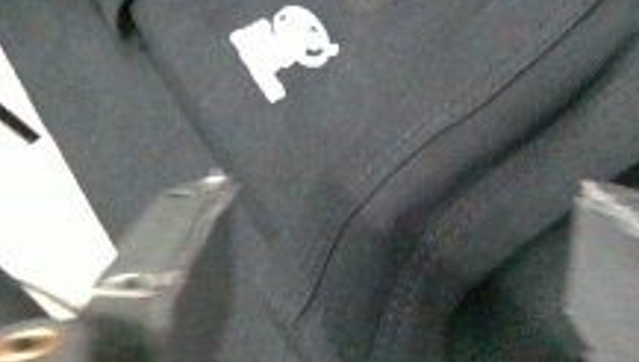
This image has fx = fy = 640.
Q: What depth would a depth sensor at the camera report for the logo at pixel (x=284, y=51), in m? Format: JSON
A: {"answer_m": 0.175}
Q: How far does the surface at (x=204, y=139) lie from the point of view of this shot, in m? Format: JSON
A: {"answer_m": 0.188}
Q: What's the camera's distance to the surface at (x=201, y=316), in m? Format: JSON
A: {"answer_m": 0.083}
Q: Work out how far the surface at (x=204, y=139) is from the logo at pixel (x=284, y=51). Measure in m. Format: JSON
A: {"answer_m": 0.036}
